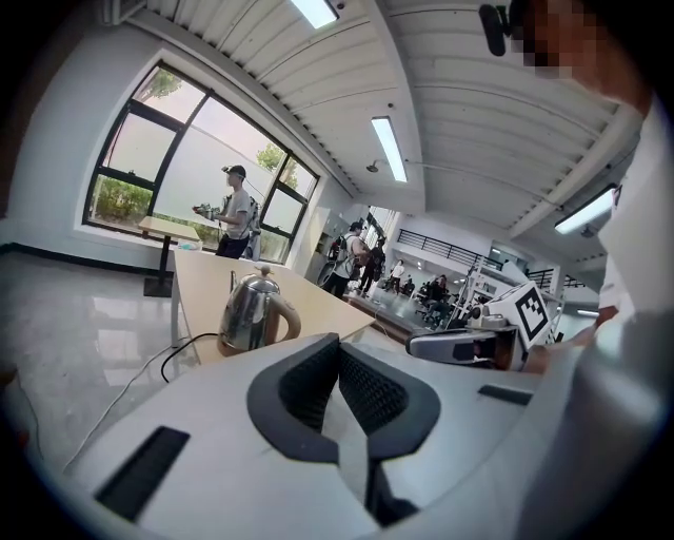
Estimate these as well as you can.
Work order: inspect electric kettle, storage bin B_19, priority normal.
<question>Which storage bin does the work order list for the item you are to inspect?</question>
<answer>The work order lists storage bin B_19.</answer>
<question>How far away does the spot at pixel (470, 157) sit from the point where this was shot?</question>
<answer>4.8 feet.</answer>
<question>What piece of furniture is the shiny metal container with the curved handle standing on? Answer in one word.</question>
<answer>Table</answer>
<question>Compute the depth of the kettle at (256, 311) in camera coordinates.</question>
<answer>1.1 feet.</answer>
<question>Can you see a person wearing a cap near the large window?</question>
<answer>Yes, there is.</answer>
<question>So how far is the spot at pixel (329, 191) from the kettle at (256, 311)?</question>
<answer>11.7 feet.</answer>
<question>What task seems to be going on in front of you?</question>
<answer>Someone seems to be using hand-held grippers to work with a kettle on a table.</answer>
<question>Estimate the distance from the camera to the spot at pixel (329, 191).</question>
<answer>11.2 feet.</answer>
